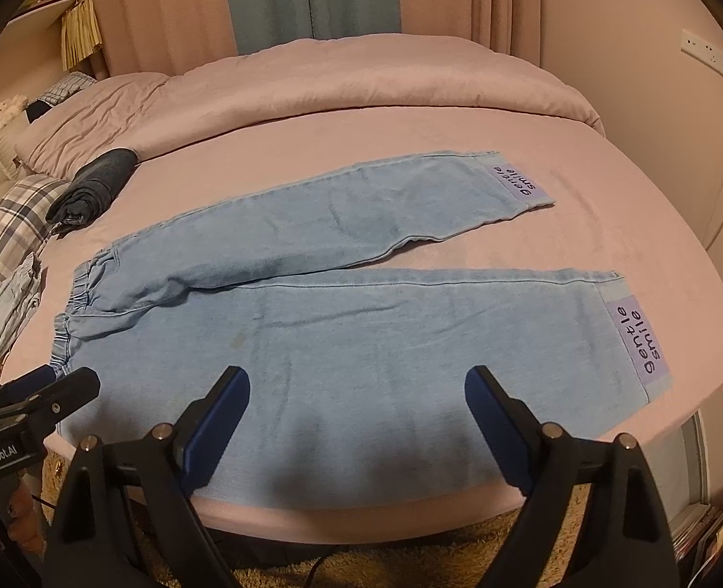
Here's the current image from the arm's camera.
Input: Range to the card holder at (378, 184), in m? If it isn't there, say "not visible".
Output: not visible
Input: What distance is point (223, 218) from the camera at, in m?
Output: Somewhere near 0.313 m.
Input: Can you tell how far point (237, 519) is from the camera, in m?
Output: I'd estimate 0.136 m.
Input: Please determine whether the big pink bed at (602, 225) is closer to the camera than point (167, 419). If it isn't there, say "not visible".
Output: No.
